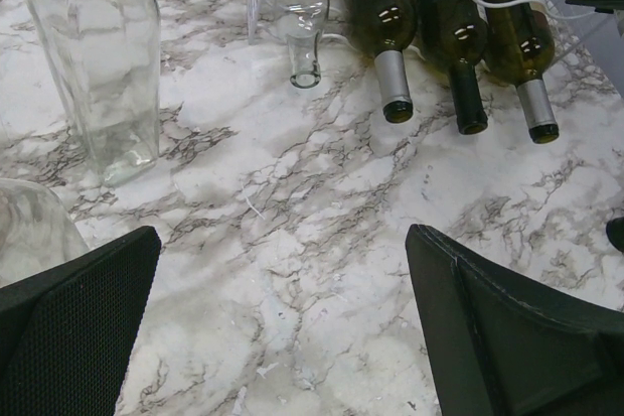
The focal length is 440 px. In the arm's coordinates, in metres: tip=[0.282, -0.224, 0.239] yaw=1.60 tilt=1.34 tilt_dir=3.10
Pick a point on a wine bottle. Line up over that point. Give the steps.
Wine bottle: at (451, 28)
Where the gripper would land: (208, 324)
Error right in the image ≈ 0.223 m
Error up in the image ≈ 0.303 m
Image right, in the arm's axes = (cos(yaw), sin(yaw)) = (cos(1.60), sin(1.60)) = (-0.029, 1.000)
Image up, in the arm's axes = (-sin(yaw), cos(yaw)) = (-1.000, -0.029)
Move = error right × image right + error up × image up = 0.223 × (-0.029, 1.000) + 0.303 × (-1.000, -0.029) = (-0.309, 0.214) m
Goal = tip + move = (0.282, -0.224) + (-0.309, 0.214) = (-0.027, -0.010) m
Length of the move = √((-0.309)² + 0.214²) = 0.376 m
Lined up before moving (within 0.02 m)? 0.376 ≥ 0.02, so no
